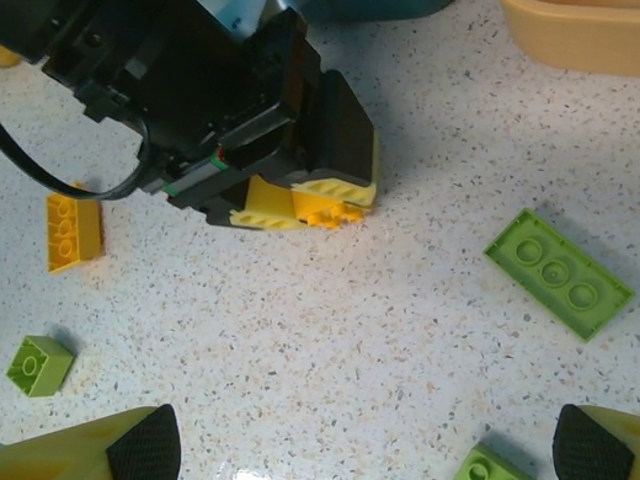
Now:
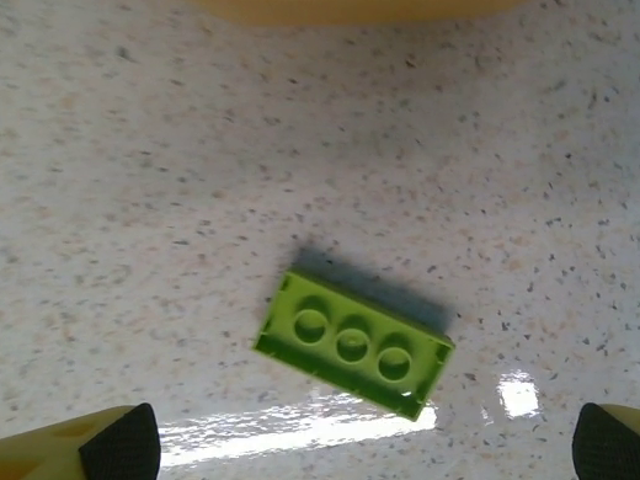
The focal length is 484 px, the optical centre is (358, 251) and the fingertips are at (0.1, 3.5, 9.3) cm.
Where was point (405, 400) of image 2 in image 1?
[583, 327]
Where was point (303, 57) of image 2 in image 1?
[578, 94]
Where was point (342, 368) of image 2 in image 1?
[542, 287]
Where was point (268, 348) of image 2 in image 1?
[494, 255]
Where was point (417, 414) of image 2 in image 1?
[589, 338]
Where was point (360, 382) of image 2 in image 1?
[550, 303]
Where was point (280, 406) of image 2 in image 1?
[481, 312]
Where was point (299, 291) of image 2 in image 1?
[528, 228]
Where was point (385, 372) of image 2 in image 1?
[573, 302]
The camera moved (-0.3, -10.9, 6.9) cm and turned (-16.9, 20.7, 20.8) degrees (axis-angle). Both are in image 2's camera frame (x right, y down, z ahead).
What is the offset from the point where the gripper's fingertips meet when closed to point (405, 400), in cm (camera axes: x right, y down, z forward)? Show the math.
Same point in image 1: (583, 327)
Lens distortion: small
Corrected for the turn = (583, 327) rotated by (16.9, -20.7, -20.8) degrees = (384, 136)
Parallax in y = 136 - 400 = -264 px
Pixels from centre = 136 - 251 = -115 px
Depth = (focal length * move down - pixels from centre * move ahead) / parallax = (484 * (-10.9) - (-115) * 6.9) / (-264) = (-5275.6 - (-793.5)) / (-264) = -4482.1 / (-264) = 17.0 cm
Right of the camera = (x - centre x) * depth / focal length = (405 - 358) * 17.0 / 484 = 1.7 cm
Down from the camera = (y - centre y) * depth / focal length = (400 - 251) * 17.0 / 484 = 5.2 cm
Offset = (right, down, depth) - fingertips = (1.7, 5.2, 17.0) - (0.1, 3.5, 9.3) = (1.6, 1.7, 7.7) cm
Between the fingers? no
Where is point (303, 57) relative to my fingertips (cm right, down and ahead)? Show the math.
Same point in image 1: (578, 94)
Lens distortion: small
Corrected for the turn = (578, 94) rotated by (16.9, -20.7, -20.8) degrees = (310, -111)
Parallax in y = -111 - 57 = -168 px
Pixels from centre = -111 - 251 = -362 px
Depth = (focal length * move down - pixels from centre * move ahead) / parallax = (484 * (-10.9) - (-362) * 6.9) / (-168) = (-5275.6 - (-2497.8)) / (-168) = -2777.8 / (-168) = 16.5 cm
Right of the camera = (x - centre x) * depth / focal length = (303 - 358) * 16.5 / 484 = -1.9 cm
Down from the camera = (y - centre y) * depth / focal length = (57 - 251) * 16.5 / 484 = -6.6 cm
Offset = (right, down, depth) - fingertips = (-1.9, -6.6, 16.5) - (0.1, 3.5, 9.3) = (-2.0, -10.1, 7.2) cm
Between the fingers? no
